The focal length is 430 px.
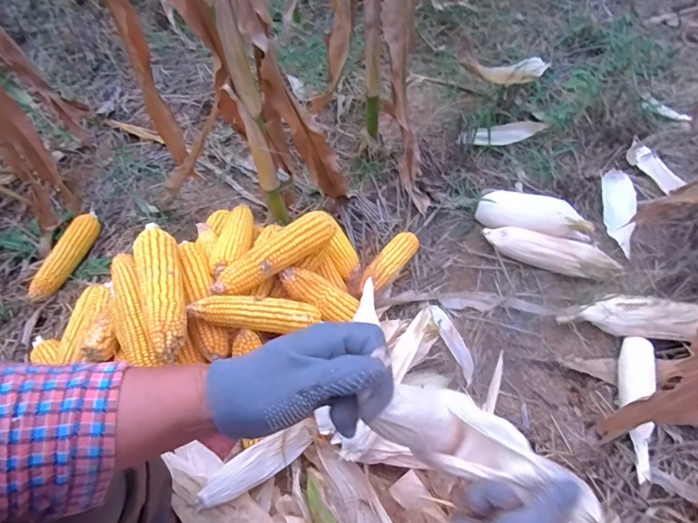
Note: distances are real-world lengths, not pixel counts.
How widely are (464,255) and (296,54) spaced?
2.608 ft

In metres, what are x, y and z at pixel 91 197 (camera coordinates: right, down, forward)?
(-0.671, -0.167, 1.133)

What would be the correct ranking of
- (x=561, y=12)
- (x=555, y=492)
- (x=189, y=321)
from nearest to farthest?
(x=555, y=492), (x=189, y=321), (x=561, y=12)

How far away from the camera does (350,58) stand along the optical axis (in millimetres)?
1274

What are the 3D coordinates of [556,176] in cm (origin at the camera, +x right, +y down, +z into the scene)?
(47.7, -19.6, 100.2)

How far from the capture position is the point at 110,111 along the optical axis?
127.2 cm

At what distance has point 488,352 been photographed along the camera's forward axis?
0.808 meters

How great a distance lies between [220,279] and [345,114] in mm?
684

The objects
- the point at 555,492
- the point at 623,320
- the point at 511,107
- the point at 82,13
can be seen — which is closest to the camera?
the point at 555,492

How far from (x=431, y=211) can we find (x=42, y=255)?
87.9 cm

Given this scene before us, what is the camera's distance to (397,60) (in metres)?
0.812

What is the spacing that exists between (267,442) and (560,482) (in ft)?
1.574

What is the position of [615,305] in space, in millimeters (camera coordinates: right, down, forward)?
(479, 79, 782)

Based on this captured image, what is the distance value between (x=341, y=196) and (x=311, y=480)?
24.71 inches

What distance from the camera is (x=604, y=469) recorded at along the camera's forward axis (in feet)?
2.247

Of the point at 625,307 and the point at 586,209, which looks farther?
the point at 586,209

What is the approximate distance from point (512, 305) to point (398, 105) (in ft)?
1.510

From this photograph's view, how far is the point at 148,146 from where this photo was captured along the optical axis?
3.937ft

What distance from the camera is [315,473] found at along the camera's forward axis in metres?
0.692

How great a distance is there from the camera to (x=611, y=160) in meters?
1.037

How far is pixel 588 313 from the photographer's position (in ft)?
2.642

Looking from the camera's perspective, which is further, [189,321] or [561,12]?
[561,12]

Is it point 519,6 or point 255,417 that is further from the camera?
point 519,6
